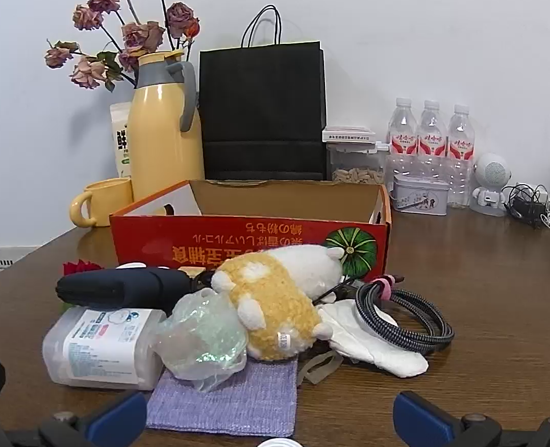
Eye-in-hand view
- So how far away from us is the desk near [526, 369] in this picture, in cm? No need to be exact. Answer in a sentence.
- The z-distance from the camera to the desk near [526, 369] is 24 centimeters.
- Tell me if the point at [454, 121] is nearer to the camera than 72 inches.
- Yes
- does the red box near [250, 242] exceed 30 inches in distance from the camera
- No
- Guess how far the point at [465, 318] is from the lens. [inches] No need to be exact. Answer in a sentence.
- Relative to the camera, the point at [465, 318] sits at a depth of 13 inches.
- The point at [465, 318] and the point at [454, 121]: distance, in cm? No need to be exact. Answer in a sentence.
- Measured point to point, the point at [465, 318] and the point at [454, 121] are 56 centimeters apart.
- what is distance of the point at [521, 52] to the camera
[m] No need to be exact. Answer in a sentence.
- The distance between the lens and the point at [521, 52] is 0.67 meters.
